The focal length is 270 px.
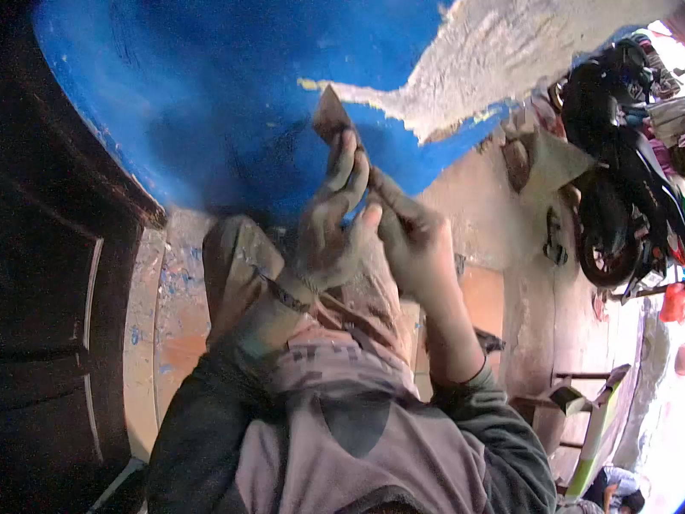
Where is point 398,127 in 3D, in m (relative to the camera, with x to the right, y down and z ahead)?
(0.064, -0.154, 0.284)

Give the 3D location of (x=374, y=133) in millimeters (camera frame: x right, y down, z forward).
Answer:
(38, -153, 299)

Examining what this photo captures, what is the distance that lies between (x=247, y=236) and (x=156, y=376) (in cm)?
51.8

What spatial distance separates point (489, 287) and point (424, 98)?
34.34 inches

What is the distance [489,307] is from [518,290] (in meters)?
0.225

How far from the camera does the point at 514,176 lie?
95.7cm

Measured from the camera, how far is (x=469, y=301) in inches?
34.32

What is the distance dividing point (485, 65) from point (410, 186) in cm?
26.3

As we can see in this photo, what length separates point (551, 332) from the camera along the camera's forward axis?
3.364 feet

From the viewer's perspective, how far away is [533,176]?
993 millimetres

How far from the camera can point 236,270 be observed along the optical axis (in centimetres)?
45.4

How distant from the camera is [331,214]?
9.19 inches

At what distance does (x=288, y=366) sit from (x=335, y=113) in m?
0.324

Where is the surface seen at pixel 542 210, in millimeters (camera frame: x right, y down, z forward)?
(1004, -230, 1038)

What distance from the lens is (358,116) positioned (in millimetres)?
272

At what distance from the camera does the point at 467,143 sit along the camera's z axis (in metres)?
0.283

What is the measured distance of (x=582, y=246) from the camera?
1.118m
